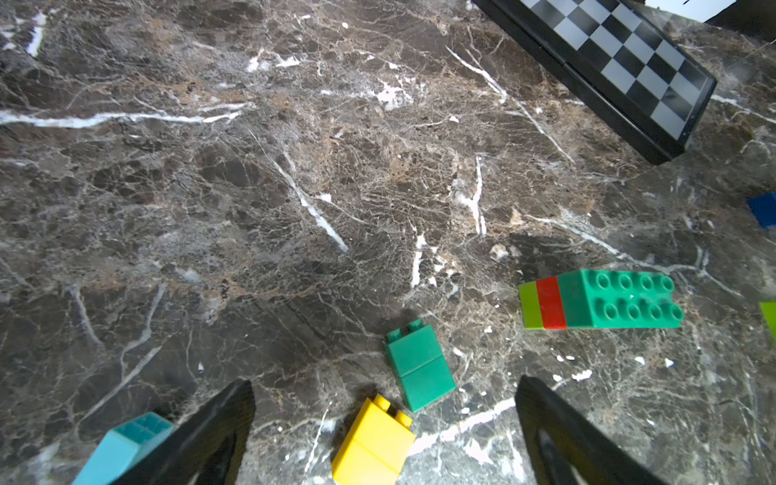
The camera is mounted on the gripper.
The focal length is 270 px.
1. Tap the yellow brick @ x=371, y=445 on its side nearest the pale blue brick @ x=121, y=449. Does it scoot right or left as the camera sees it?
right
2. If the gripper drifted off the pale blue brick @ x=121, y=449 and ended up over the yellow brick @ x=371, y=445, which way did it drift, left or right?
right
